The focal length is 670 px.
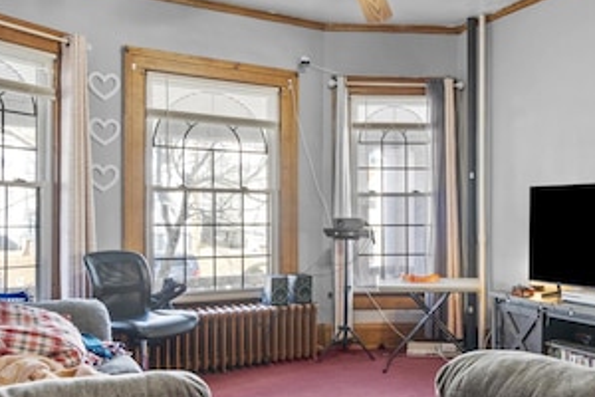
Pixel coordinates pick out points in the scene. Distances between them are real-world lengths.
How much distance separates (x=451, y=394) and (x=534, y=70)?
3606mm

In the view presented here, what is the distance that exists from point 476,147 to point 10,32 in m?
3.33

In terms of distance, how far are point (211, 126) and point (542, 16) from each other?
264 cm

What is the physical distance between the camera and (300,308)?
5189mm

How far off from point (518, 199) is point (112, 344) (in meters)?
3.04

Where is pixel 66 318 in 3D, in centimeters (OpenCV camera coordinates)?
(-109, 58, 344)

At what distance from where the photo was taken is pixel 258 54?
549cm

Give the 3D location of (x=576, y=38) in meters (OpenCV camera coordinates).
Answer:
(1.92, -1.10, 4.42)

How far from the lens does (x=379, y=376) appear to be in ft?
15.1

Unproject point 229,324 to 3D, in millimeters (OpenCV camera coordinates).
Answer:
(-472, 913, 4954)

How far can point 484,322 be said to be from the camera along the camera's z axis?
4932mm

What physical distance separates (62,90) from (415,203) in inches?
110

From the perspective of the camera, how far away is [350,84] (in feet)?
18.4

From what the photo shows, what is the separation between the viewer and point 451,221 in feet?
17.6

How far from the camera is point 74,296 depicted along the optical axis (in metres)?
4.51

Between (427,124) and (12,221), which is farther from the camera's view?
(427,124)

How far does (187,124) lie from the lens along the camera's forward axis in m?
5.32

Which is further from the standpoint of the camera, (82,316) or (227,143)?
(227,143)

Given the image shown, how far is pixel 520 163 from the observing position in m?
4.90

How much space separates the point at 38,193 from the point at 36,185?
6cm

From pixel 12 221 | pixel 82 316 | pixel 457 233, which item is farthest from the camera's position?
pixel 457 233

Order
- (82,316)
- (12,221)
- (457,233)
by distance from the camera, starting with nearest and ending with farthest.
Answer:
(82,316) → (12,221) → (457,233)

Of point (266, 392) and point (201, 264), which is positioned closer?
point (266, 392)
